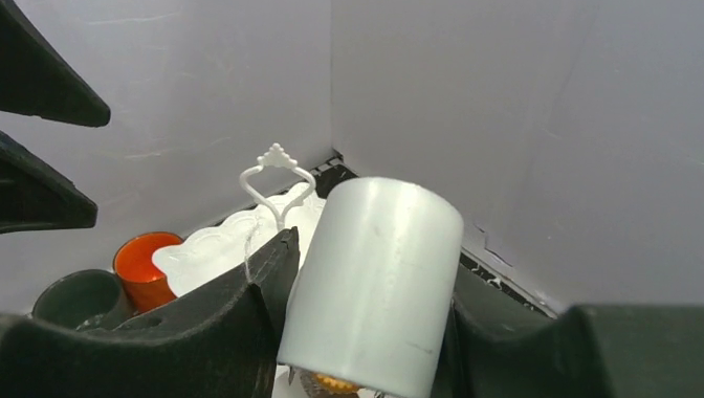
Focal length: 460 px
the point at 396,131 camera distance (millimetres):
775
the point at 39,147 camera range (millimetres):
573
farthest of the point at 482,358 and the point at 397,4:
point at 397,4
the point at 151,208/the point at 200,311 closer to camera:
point at 200,311
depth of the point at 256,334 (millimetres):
103
